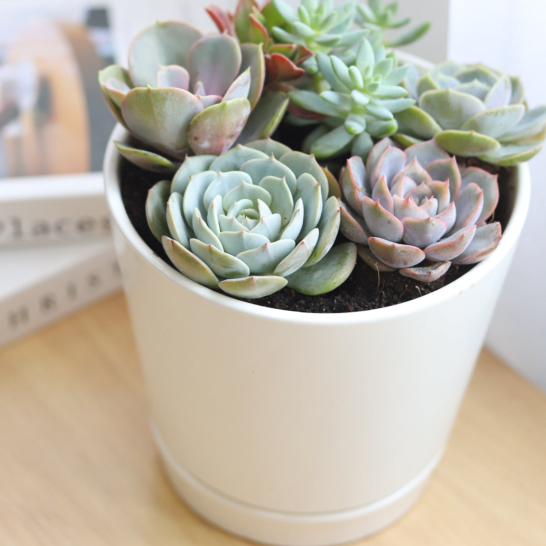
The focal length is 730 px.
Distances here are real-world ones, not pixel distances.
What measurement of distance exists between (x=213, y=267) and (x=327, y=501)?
21 centimetres

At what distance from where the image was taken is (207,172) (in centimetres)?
39

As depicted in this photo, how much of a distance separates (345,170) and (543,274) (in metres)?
0.28

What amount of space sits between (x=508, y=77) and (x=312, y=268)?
0.18m

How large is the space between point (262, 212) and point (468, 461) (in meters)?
0.33

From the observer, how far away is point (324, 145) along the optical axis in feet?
1.40

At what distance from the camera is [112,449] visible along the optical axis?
1.98 ft

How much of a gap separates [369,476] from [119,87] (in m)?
0.29

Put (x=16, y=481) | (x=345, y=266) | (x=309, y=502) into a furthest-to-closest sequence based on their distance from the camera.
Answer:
1. (x=16, y=481)
2. (x=309, y=502)
3. (x=345, y=266)

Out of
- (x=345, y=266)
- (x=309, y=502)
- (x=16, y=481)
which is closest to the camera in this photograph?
(x=345, y=266)

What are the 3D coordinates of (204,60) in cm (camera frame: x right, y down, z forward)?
(-4, -13, 43)

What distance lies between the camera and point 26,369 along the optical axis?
0.66m

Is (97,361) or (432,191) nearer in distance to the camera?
(432,191)

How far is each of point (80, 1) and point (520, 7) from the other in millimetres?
568

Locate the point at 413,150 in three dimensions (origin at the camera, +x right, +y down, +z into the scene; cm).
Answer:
(8, -7, 42)

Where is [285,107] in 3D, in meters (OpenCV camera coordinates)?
(0.01, -0.10, 0.43)

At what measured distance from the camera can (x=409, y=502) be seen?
0.54m

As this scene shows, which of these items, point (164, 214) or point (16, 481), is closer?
point (164, 214)

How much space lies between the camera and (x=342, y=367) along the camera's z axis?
1.26 feet

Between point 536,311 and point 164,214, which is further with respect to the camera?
point 536,311

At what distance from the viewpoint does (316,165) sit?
390mm

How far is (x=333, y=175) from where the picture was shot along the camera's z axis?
0.45 m

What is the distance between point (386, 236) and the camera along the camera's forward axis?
1.27ft
